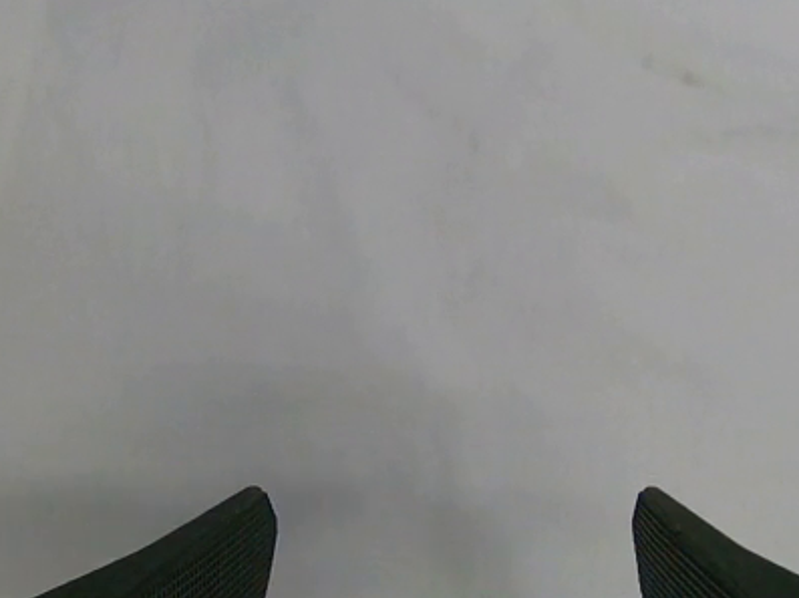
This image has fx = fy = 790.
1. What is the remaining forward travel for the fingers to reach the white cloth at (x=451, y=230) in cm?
10.8cm in the pointing direction.
